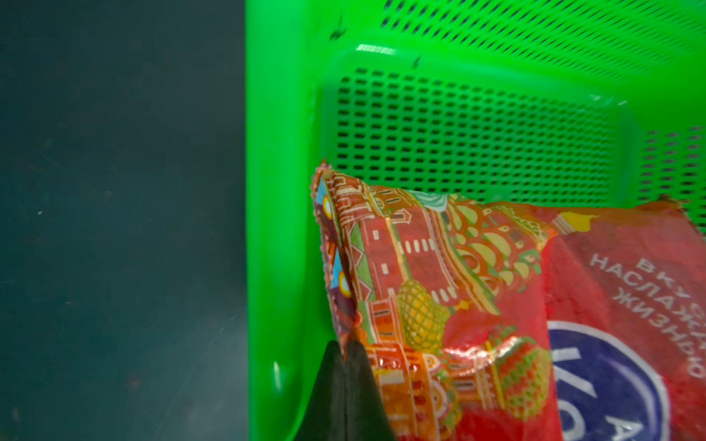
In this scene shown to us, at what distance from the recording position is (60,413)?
5.64 inches

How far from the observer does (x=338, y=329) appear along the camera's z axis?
0.282ft

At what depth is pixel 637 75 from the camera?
21.5 cm

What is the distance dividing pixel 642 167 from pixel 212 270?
38.2 centimetres

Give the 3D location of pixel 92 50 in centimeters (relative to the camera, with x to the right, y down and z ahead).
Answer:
(-14.2, -8.7, 13.4)

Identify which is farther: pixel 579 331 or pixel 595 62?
pixel 595 62

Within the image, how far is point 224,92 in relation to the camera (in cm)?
15.5

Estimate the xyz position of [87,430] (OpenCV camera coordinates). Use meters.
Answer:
(-0.154, 0.114, 0.148)

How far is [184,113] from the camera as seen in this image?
5.87 inches

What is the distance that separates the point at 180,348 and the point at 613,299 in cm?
23.2

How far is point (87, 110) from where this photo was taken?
135 mm

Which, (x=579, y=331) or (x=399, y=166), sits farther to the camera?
(x=399, y=166)

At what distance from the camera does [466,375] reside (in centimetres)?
9.9

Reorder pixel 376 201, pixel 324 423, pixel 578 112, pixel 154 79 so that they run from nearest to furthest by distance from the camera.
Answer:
pixel 324 423
pixel 376 201
pixel 154 79
pixel 578 112

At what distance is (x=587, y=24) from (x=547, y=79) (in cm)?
5.8

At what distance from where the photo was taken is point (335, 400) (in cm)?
6.9

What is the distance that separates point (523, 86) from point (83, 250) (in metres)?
0.325

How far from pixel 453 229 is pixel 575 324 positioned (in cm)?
6.5

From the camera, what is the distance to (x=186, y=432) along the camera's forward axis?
0.164 m

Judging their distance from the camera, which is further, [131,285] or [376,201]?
[131,285]

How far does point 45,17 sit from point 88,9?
2.0 cm

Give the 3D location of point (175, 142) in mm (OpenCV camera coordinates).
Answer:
(-106, -44, 149)

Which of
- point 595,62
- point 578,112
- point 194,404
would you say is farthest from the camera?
point 578,112
